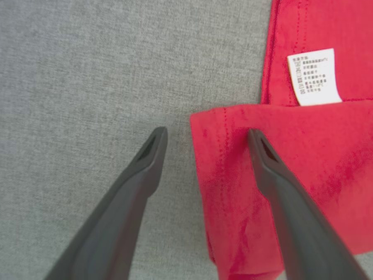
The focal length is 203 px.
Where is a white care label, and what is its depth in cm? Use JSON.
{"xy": [314, 76], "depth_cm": 11.3}
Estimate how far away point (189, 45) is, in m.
0.113
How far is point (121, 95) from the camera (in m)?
0.114
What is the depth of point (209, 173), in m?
0.108
